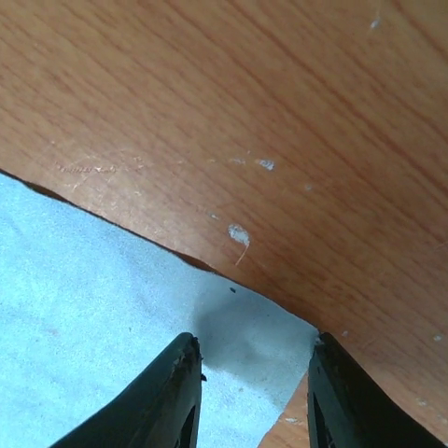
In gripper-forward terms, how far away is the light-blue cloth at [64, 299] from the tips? 9 millimetres
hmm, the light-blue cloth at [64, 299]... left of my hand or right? left
